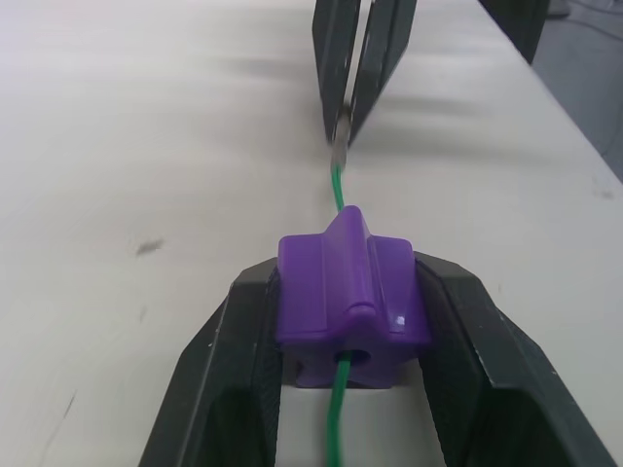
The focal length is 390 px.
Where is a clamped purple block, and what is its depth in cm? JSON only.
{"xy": [351, 297], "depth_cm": 7.1}
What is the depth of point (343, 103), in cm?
13.3
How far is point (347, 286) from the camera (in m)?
0.07
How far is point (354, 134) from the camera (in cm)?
13.2
